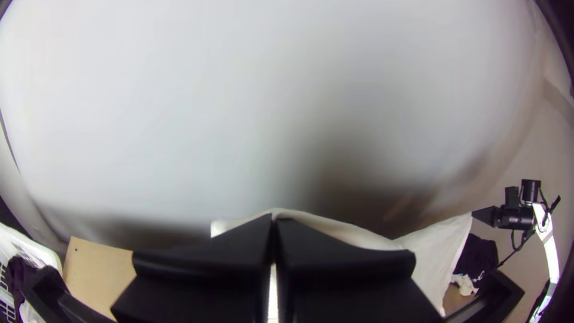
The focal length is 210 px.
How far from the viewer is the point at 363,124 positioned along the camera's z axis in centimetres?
33.7

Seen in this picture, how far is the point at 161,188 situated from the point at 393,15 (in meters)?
0.506

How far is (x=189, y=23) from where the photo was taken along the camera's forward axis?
195 mm

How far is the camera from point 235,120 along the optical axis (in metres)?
0.298

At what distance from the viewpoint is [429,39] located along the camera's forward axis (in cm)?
23.1

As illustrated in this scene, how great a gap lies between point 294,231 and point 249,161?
289 millimetres

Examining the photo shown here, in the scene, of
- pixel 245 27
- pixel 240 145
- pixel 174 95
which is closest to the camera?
pixel 245 27

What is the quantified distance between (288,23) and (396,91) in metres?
0.220

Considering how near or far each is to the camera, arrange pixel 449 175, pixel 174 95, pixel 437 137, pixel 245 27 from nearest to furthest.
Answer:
pixel 245 27 < pixel 174 95 < pixel 437 137 < pixel 449 175

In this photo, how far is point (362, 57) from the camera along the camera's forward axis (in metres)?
0.255

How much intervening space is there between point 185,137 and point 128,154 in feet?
0.391

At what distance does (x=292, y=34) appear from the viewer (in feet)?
0.742

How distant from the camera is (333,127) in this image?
0.332 meters

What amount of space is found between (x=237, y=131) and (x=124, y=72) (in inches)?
7.85

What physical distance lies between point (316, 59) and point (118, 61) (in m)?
0.281

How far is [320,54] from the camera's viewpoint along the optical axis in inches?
9.79

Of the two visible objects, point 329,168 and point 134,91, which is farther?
point 329,168

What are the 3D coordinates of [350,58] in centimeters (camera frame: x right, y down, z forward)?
(11.3, -15.5, 25.5)

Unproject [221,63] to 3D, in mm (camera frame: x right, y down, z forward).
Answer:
(-66, -132, 239)

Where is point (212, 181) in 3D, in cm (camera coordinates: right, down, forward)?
(-11.1, 3.0, 37.0)

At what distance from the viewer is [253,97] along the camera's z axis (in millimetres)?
278

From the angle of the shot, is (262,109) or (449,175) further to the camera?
(449,175)

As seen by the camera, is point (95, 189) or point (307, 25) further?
point (95, 189)
